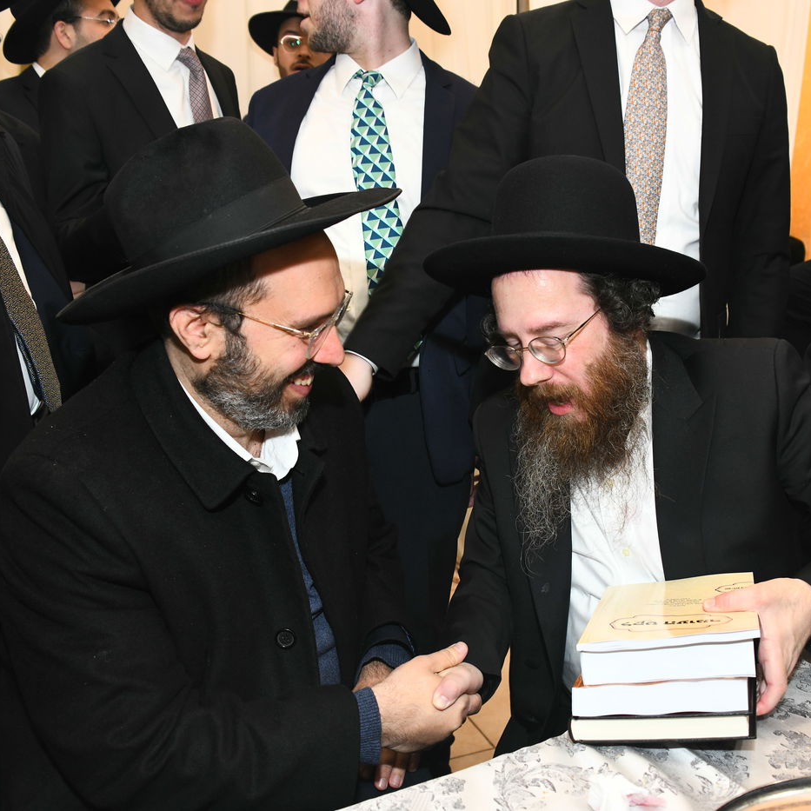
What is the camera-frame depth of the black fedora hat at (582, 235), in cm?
124.0
